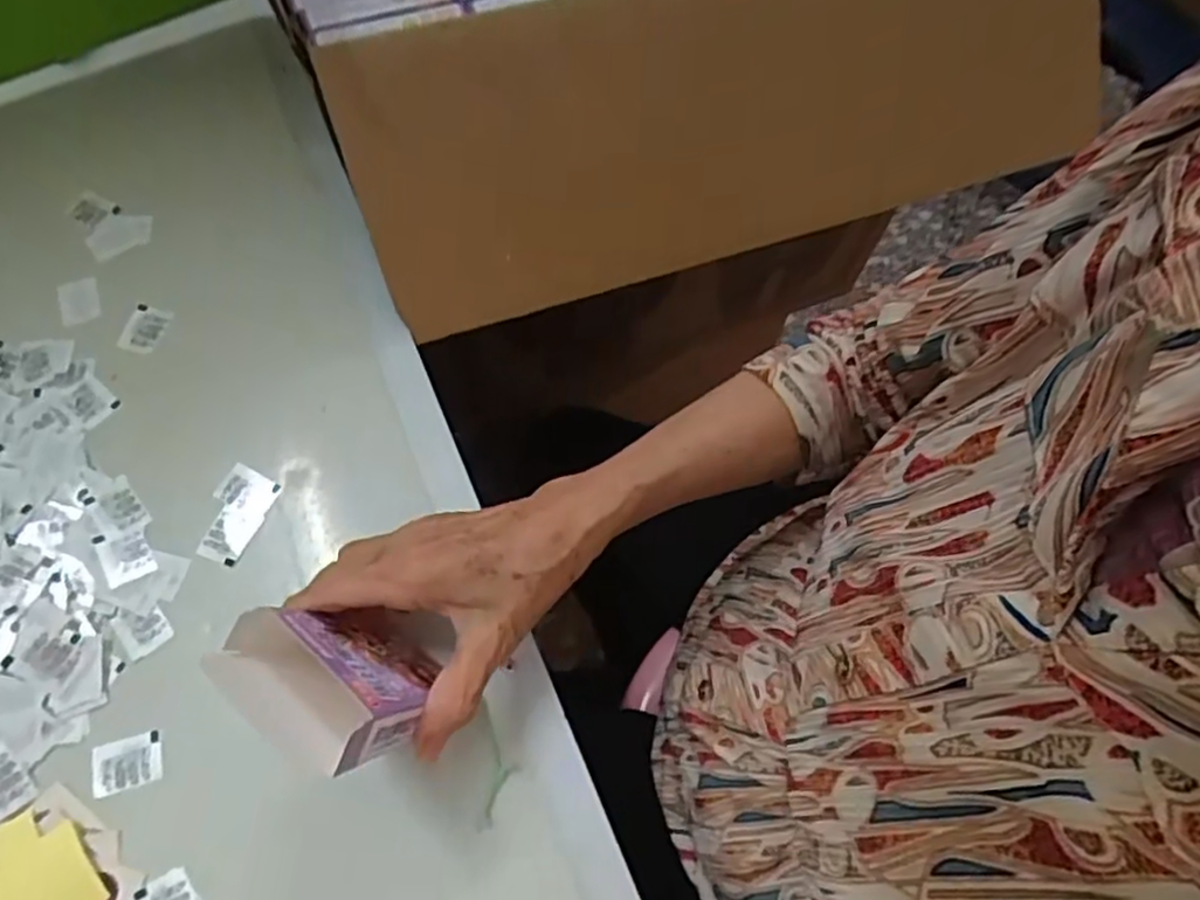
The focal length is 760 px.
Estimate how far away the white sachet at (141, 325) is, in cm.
46.8
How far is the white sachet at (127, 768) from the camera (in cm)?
37.0
